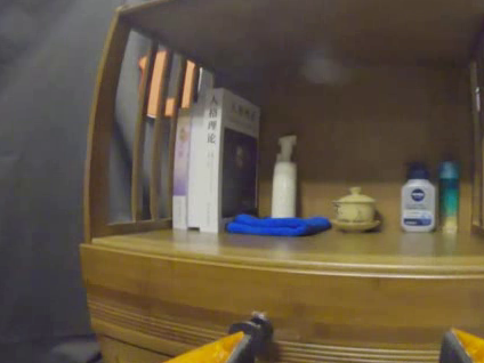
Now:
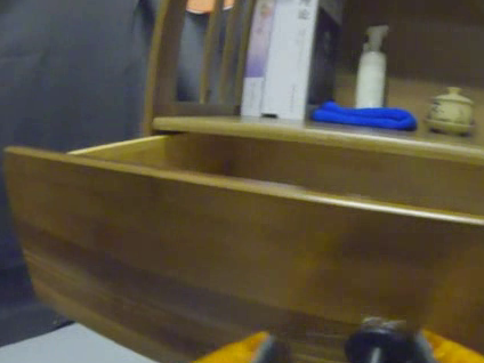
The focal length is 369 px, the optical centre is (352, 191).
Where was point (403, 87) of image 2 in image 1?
[316, 189]
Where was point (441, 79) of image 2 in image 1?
[349, 177]
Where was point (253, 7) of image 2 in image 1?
[174, 131]
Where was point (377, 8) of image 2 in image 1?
[288, 115]
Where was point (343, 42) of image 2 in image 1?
[260, 153]
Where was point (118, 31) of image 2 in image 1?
[86, 133]
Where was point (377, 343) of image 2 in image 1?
out of view
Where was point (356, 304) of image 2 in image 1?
out of view
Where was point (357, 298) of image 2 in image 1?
out of view
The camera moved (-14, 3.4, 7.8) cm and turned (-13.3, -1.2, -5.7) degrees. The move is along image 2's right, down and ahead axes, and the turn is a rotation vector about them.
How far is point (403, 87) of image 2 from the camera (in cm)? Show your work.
Same point in image 1: (316, 189)
Lens distortion: too large to triangulate
Depth by eye: about 62.1 cm
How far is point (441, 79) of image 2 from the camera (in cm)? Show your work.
Same point in image 1: (349, 177)
Lens distortion: too large to triangulate
Depth by eye: about 60.5 cm
